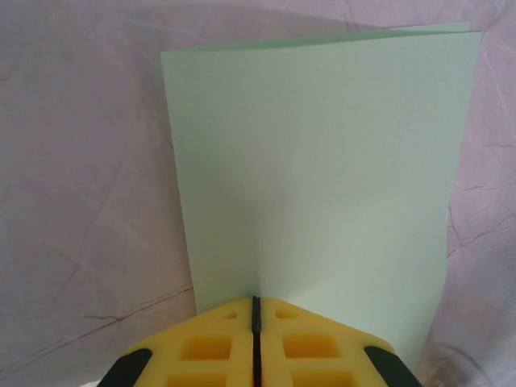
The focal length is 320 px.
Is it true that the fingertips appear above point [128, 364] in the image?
Yes.
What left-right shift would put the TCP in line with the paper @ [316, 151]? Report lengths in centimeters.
1.6 centimetres to the right.
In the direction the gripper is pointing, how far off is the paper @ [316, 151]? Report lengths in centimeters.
1.1 centimetres.
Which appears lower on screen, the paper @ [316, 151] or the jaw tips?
The jaw tips.
